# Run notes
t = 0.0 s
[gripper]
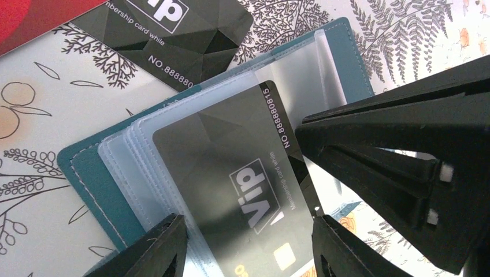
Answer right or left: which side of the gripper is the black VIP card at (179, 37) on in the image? left
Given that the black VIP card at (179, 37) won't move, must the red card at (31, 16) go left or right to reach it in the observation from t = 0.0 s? right
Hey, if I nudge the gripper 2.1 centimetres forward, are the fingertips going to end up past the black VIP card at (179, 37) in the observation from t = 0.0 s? no
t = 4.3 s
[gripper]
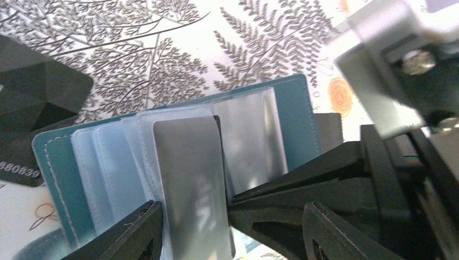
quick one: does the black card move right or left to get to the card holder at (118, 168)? right
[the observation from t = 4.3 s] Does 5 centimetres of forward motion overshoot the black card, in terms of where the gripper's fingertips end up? yes
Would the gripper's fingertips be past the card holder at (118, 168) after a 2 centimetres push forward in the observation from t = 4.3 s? yes
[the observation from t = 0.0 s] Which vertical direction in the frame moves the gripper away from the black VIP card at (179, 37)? down
